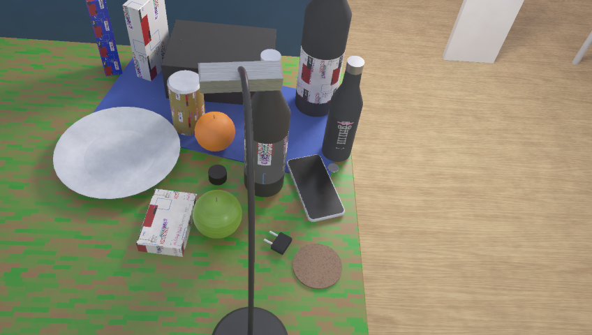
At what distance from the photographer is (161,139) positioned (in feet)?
3.271

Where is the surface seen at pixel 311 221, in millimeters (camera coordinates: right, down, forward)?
(27, 98, 914)

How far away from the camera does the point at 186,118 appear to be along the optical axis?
980 millimetres

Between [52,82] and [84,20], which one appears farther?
[84,20]

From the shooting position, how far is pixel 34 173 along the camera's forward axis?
3.070 ft

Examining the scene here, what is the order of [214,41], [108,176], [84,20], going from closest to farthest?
1. [108,176]
2. [214,41]
3. [84,20]

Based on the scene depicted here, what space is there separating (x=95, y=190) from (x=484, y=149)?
1.482 meters

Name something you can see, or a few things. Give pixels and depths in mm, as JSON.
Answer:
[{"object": "coaster", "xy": [317, 266], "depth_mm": 858}, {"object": "can", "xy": [185, 101], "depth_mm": 944}, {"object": "bottle", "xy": [344, 113], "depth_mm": 907}, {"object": "box", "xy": [147, 35], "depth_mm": 1035}]

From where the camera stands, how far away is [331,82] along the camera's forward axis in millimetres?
1021

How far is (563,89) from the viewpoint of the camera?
85.77 inches

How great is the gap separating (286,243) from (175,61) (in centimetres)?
44.4

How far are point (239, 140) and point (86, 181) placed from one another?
300 millimetres

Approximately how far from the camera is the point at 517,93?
213.5 cm

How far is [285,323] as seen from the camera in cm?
79.4

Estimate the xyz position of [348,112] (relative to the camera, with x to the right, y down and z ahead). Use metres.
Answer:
(0.094, -0.099, 0.905)

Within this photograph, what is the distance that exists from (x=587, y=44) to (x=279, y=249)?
2006mm

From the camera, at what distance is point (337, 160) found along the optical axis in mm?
1008
